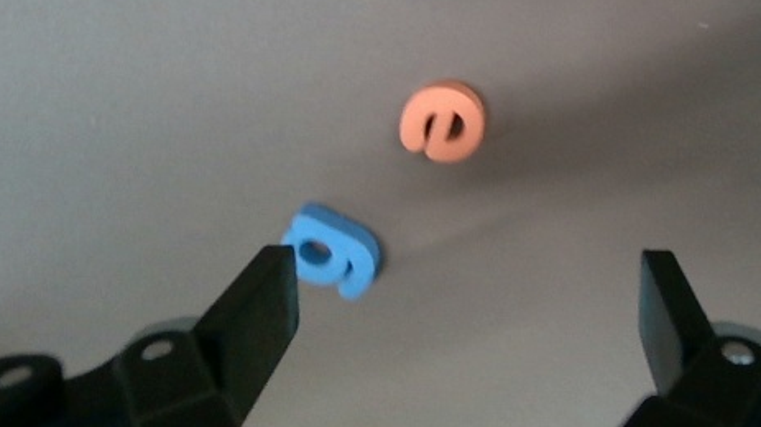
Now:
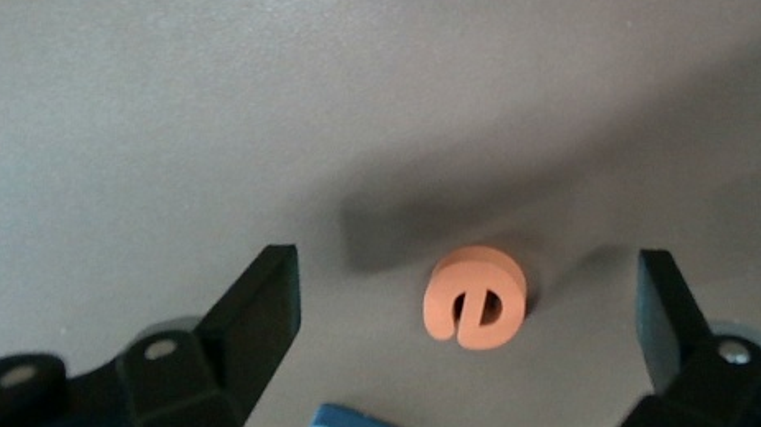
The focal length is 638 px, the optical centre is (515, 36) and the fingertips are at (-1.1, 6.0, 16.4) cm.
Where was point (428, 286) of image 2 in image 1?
[405, 106]
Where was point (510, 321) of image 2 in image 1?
[471, 140]
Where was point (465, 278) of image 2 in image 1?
[436, 101]
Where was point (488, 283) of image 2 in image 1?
[455, 107]
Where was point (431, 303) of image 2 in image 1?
[407, 119]
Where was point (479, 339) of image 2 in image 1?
[444, 153]
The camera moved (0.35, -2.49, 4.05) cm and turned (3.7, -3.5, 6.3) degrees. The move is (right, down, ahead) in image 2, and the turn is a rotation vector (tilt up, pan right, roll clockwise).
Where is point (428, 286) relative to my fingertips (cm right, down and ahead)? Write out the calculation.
In image 1: (405, 106)
Lens distortion: small
With the camera's turn undone = (405, 106) rotated by (-3.7, 3.5, -6.3) degrees = (454, 157)
Parallax in y = 157 - 286 = -129 px
Pixels from centre = 157 - 36 = 121 px
Depth = (focal length * move down - pixels from centre * move ahead) / parallax = (638 * (-2.49) - 121 * 4.05) / (-129) = (-1588.62 - 490.05) / (-129) = -2078.67 / (-129) = 16.1 cm
Right of the camera = (x - centre x) * depth / focal length = (428 - 515) * 16.1 / 638 = -2.2 cm
Down from the camera = (y - centre y) * depth / focal length = (286 - 36) * 16.1 / 638 = 6.3 cm
From the fingertips = (right, down, depth) - fingertips = (-2.2, 6.3, 16.1) - (-1.1, 6.0, 16.4) = (-1.1, 0.3, -0.3) cm
Between the fingers? yes
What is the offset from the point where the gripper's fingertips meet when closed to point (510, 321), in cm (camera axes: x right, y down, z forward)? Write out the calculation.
In image 1: (471, 140)
Lens distortion: small
With the camera's turn undone = (471, 140) rotated by (-3.7, 3.5, -6.3) degrees = (524, 185)
Parallax in y = 185 - 321 = -136 px
Pixels from centre = 185 - 36 = 149 px
Depth = (focal length * move down - pixels from centre * move ahead) / parallax = (638 * (-2.49) - 149 * 4.05) / (-136) = (-1588.62 - 603.45) / (-136) = -2192.07 / (-136) = 16.1 cm
Right of the camera = (x - centre x) * depth / focal length = (510 - 515) * 16.1 / 638 = -0.1 cm
Down from the camera = (y - centre y) * depth / focal length = (321 - 36) * 16.1 / 638 = 7.2 cm
From the fingertips = (right, down, depth) - fingertips = (-0.1, 7.2, 16.1) - (-1.1, 6.0, 16.4) = (1.0, 1.2, -0.3) cm
Between the fingers? maybe
